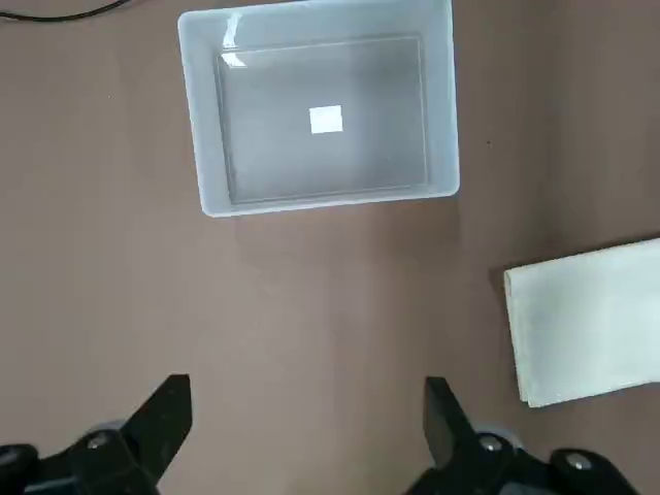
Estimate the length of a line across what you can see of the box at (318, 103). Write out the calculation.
True size ~ 32.8 cm
Endpoints: (190, 115), (455, 91)
Size in pixels = sqrt((455 - 190)**2 + (115 - 91)**2) = 266 px
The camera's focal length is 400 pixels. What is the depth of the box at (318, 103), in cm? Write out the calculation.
Distance from the camera = focal length * true size / size in pixels = 400 * 32.8 / 266 = 49.3 cm
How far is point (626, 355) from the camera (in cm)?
61.9
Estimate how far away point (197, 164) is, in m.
0.496
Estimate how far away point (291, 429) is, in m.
0.646
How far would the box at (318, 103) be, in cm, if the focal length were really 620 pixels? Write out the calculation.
Distance from the camera = focal length * true size / size in pixels = 620 * 32.8 / 266 = 76.5 cm
